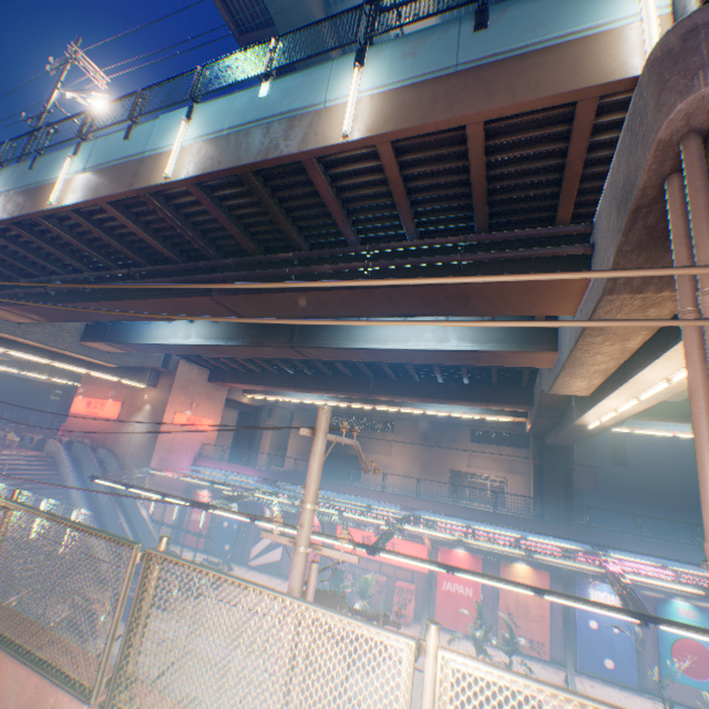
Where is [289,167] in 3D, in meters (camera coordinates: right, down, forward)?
(-1.54, -4.44, 8.43)

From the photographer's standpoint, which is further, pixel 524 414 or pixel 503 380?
pixel 524 414

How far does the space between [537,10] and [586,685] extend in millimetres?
26644

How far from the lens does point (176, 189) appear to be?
988cm

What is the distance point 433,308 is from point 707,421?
720 cm

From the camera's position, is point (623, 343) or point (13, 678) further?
point (623, 343)

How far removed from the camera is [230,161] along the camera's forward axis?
845cm

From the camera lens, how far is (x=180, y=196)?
1023 cm

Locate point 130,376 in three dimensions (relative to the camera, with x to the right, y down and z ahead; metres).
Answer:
(-17.82, 1.72, 28.16)

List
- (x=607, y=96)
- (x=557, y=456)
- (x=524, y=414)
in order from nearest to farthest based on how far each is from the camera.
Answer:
1. (x=607, y=96)
2. (x=524, y=414)
3. (x=557, y=456)

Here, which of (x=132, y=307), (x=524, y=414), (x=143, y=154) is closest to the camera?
(x=143, y=154)

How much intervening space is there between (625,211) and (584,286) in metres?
2.92

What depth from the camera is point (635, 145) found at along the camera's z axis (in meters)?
5.34

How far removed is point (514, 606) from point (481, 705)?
21.9 feet

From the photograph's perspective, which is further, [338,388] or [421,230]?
[338,388]

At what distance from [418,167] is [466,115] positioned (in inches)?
67.5

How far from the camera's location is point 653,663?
699 inches

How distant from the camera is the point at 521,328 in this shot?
13.4m

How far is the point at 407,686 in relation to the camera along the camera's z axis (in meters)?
2.15

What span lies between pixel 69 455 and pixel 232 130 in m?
27.8

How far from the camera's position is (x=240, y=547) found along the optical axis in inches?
1088

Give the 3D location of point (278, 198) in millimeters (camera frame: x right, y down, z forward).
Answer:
(-2060, -4226, 9625)

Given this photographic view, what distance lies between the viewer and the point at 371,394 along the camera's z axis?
2723 centimetres
